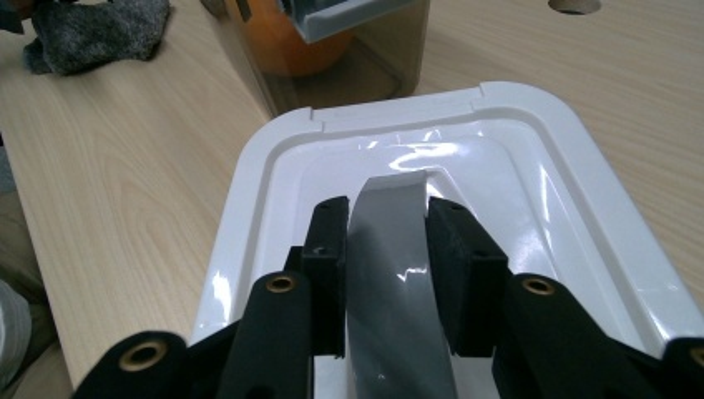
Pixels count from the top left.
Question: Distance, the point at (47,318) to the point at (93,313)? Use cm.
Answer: Approximately 19.3 cm.

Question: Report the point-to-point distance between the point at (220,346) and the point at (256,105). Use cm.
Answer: Approximately 28.7 cm.

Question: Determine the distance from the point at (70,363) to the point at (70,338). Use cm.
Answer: Approximately 1.5 cm.

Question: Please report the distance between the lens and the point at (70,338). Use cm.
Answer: Approximately 20.3 cm.

